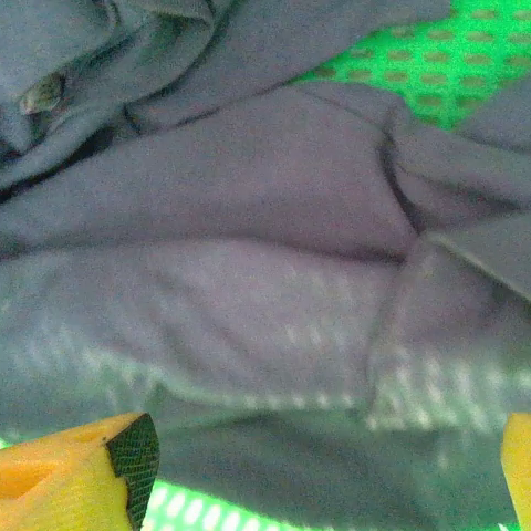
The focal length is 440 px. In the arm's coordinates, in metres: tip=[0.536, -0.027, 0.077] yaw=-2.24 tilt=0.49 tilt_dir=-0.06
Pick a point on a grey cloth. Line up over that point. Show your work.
Grey cloth: at (328, 282)
Going straight down, the gripper lands at: (361, 387)
Error right in the picture ≈ -0.008 m
Error up in the picture ≈ 0.029 m
Picture right, in the arm's axes = (cos(yaw), sin(yaw)) = (cos(-2.24), sin(-2.24)) = (-0.620, -0.784)
Picture up, in the arm's axes = (-sin(yaw), cos(yaw)) = (0.784, -0.620)
Move = error right × picture right + error up × picture up = -0.008 × (-0.620, -0.784) + 0.029 × (0.784, -0.620) = (0.028, -0.012) m
New position = tip + move = (0.536, -0.027) + (0.028, -0.012) = (0.564, -0.039) m
Length of the move = √(0.028² + (-0.012)²) = 0.030 m
Lined up before moving (within 0.02 m)? 0.030 ≥ 0.02, so no
